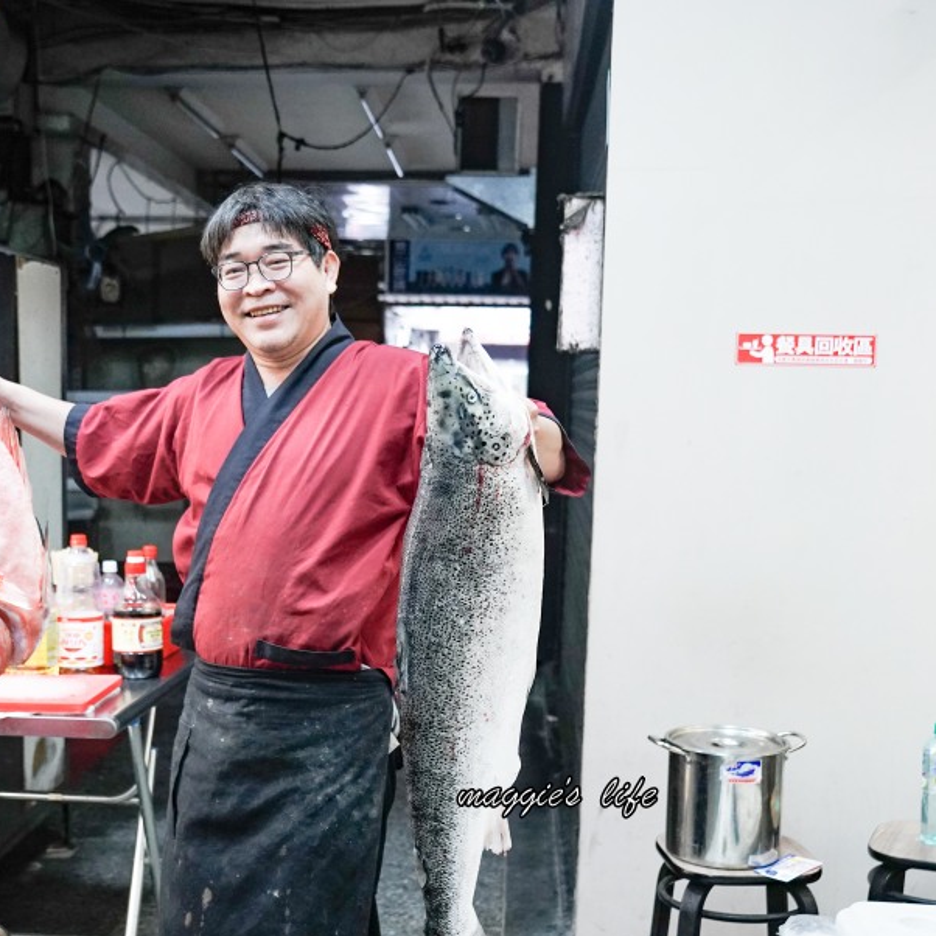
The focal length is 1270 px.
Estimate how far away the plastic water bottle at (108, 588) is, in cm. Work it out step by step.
Endpoints: (113, 559), (106, 619)
Real size ≈ 19.8 cm
Apparent size = √((113 - 106)² + (619 - 559)²) = 60 px
Depth = focal length × real size / apparent size = 1270 × 19.8 / 60 = 419.1 cm
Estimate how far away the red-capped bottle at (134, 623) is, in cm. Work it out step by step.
Endpoints: (133, 551), (139, 680)
Real size ≈ 38.7 cm
Apparent size = √((139 - 133)² + (680 - 551)²) = 129 px
Depth = focal length × real size / apparent size = 1270 × 38.7 / 129 = 381.0 cm
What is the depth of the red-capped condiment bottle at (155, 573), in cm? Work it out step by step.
Endpoints: (148, 543), (163, 603)
Real size ≈ 19.9 cm
Apparent size = √((163 - 148)² + (603 - 543)²) = 62 px
Depth = focal length × real size / apparent size = 1270 × 19.9 / 62 = 407.6 cm
